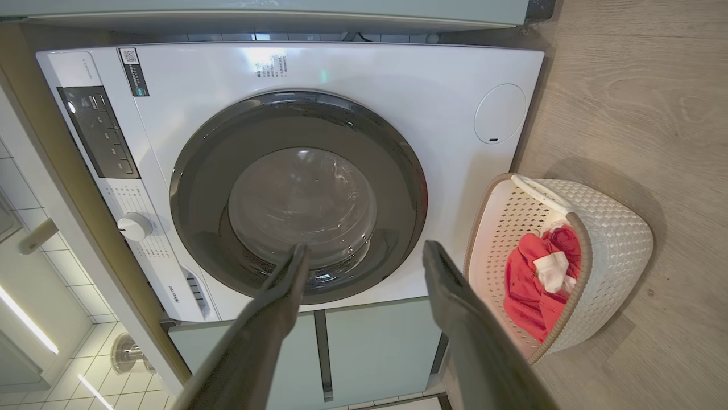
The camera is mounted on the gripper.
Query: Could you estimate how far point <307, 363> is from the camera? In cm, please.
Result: I'd estimate 84.1 cm.
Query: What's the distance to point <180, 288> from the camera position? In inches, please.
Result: Estimated at 24.3 in.
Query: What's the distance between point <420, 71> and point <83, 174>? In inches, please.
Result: Looks like 25.1 in.
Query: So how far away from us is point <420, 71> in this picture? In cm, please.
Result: 46.9 cm, roughly.
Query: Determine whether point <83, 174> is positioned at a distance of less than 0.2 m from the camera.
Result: no
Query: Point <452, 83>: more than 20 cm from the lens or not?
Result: yes
